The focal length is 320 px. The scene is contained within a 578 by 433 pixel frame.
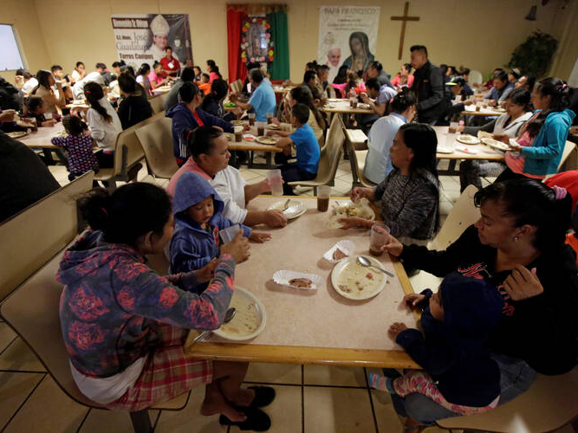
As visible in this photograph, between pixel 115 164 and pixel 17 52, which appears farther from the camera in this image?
pixel 17 52

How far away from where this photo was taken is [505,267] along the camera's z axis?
4.14 ft

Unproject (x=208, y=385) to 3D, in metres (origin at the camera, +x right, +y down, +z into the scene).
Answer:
(-0.39, 0.82, 1.52)

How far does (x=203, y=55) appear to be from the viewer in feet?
31.5

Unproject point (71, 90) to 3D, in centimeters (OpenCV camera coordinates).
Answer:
(-445, -258, 645)

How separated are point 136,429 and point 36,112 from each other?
4524 millimetres

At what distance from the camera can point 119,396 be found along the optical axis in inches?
48.5

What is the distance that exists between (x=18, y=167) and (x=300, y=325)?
2332mm

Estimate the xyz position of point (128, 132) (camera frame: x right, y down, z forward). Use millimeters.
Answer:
(-1688, -890, 3322)

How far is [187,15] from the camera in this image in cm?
910

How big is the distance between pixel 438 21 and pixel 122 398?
10891mm

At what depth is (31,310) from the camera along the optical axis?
1.13 meters

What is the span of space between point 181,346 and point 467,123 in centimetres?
743

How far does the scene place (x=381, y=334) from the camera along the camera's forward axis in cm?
118

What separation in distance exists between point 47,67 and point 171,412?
12.4 metres

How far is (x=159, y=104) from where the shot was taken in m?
6.09

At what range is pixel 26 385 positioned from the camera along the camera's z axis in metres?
1.90

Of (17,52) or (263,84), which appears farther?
(17,52)

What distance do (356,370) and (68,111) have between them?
6.94 meters

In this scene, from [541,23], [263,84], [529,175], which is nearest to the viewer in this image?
[529,175]

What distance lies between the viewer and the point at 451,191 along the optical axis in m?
4.60

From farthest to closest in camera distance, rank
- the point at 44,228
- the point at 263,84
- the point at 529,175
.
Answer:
the point at 263,84
the point at 529,175
the point at 44,228
